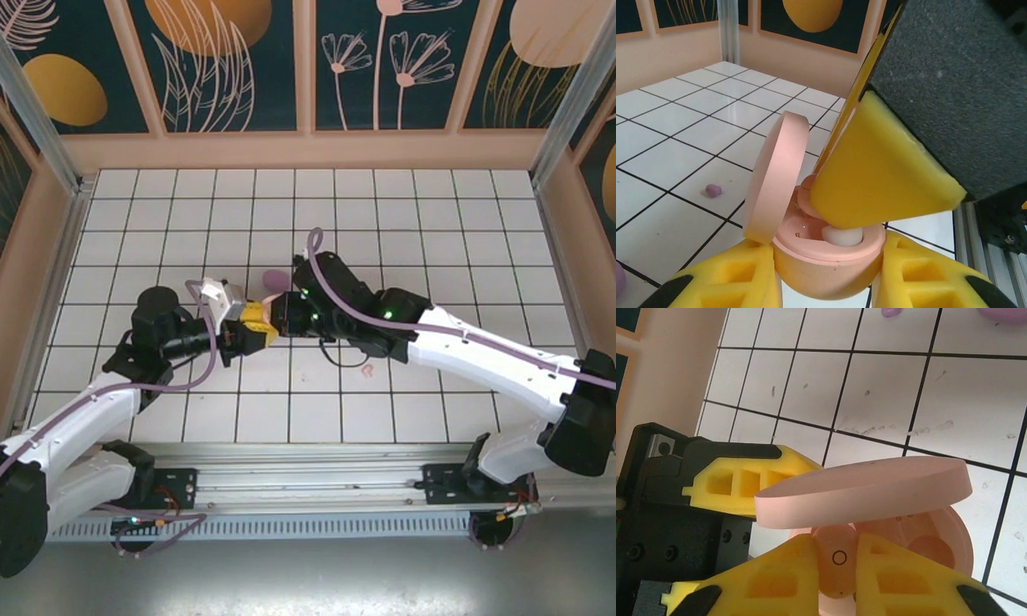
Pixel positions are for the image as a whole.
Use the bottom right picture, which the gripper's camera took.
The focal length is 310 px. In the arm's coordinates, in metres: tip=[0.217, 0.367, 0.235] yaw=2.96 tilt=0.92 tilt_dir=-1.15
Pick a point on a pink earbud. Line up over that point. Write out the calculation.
Pink earbud: at (838, 565)
Spot straight below the gripper: (837, 553)
Offset right in the picture ≈ 0.003 m
Offset up in the picture ≈ -0.004 m
Picture right, in the arm's axes = (cos(yaw), sin(yaw)) = (cos(2.96), sin(2.96)) = (-0.984, 0.181)
Picture up, in the arm's axes = (-sin(yaw), cos(yaw)) = (-0.181, -0.984)
Move = offset right × picture right + offset up × picture up = 0.003 × (-0.984, 0.181) + (-0.004) × (-0.181, -0.984) = (-0.002, 0.004) m
New position = tip + move = (0.217, 0.367) + (-0.002, 0.004) = (0.215, 0.371) m
Distance to move = √((-0.002)² + 0.004²) = 0.004 m
Lined up already (within 0.02 m)? 0.004 < 0.02, so yes
